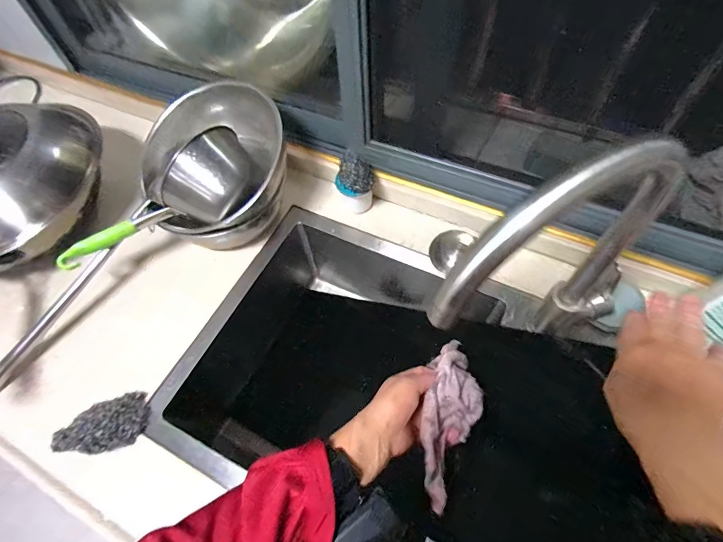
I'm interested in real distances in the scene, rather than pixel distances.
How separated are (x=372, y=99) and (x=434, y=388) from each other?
1.334 ft

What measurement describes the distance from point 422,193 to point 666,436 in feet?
1.468

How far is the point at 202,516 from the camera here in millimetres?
310

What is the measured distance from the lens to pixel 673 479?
0.842 feet

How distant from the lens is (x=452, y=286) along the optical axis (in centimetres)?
26.0

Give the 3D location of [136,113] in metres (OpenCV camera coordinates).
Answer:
(-0.547, -0.383, 0.929)

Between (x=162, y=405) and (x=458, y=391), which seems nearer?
(x=458, y=391)

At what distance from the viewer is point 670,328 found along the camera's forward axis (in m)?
0.332

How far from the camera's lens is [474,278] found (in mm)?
250

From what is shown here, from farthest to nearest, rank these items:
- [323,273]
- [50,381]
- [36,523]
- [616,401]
[36,523] → [323,273] → [50,381] → [616,401]

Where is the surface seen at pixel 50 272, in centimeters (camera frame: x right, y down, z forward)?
(-52.3, 0.2, 64.0)

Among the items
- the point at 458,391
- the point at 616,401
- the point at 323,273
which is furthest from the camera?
the point at 323,273

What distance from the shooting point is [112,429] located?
480 millimetres

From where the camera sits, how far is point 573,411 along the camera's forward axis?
1.505 ft

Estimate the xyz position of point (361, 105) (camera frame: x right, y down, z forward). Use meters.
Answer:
(0.001, -0.242, 0.563)

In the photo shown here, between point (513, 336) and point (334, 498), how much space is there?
0.328 meters

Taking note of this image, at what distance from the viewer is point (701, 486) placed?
24.7cm

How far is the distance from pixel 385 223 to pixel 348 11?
0.311 m

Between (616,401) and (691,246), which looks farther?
(691,246)

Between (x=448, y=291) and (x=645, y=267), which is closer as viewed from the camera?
(x=448, y=291)

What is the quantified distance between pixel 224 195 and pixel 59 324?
1.067ft

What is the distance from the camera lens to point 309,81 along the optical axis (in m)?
0.670

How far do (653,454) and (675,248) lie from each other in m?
0.357
